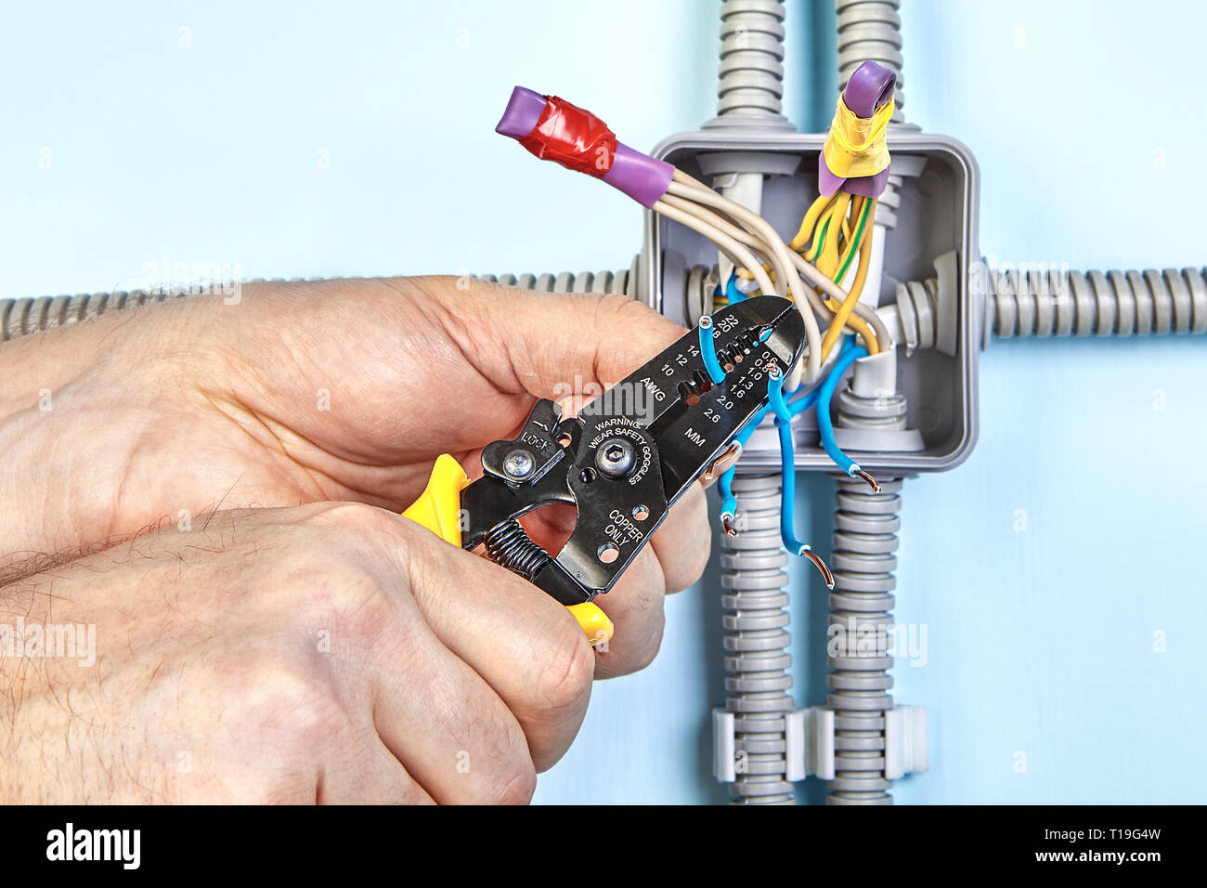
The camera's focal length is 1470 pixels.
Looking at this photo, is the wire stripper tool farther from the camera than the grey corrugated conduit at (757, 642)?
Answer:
no
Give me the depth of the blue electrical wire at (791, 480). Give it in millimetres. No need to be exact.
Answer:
427
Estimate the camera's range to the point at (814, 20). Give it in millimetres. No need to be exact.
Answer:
528
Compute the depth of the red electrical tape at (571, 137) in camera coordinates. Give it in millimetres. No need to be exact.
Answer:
405
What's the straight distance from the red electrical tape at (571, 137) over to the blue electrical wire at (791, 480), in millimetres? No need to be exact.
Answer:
116
